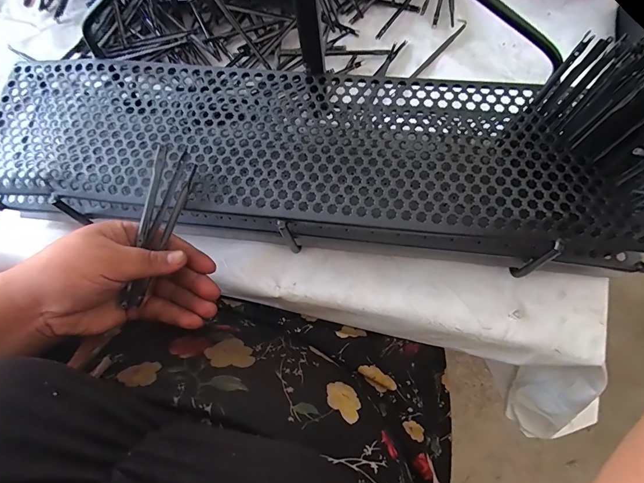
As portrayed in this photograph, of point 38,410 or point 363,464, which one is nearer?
point 38,410

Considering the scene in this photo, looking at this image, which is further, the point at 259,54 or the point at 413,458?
the point at 259,54

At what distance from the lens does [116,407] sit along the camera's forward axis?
0.194 metres

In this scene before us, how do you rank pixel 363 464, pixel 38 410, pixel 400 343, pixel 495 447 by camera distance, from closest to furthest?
1. pixel 38 410
2. pixel 363 464
3. pixel 400 343
4. pixel 495 447

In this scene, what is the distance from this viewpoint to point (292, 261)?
34.9 centimetres

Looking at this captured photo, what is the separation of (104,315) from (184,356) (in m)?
0.067

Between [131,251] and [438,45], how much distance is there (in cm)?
39.7

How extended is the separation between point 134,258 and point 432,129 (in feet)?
0.840

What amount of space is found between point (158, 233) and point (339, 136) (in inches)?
6.74

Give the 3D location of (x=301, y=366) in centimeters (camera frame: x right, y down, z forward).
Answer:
(-1.8, 11.1, 30.1)

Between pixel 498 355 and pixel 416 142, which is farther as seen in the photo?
pixel 498 355

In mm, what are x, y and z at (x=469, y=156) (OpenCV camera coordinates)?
(118, -67, 280)

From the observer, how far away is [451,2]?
42.4 centimetres

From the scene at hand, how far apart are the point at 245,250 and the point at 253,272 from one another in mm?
27

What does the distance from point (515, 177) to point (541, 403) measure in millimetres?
283

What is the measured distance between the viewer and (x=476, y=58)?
40.8 cm

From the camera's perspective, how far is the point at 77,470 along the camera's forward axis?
15.3 centimetres

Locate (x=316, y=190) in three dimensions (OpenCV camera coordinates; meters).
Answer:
(-0.004, -0.040, 0.284)

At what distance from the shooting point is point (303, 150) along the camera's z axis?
29.6cm

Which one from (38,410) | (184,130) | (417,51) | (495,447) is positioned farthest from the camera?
(495,447)

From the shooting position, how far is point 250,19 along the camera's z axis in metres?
0.427

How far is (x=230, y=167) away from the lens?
0.295 meters

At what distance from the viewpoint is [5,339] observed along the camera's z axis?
0.788ft
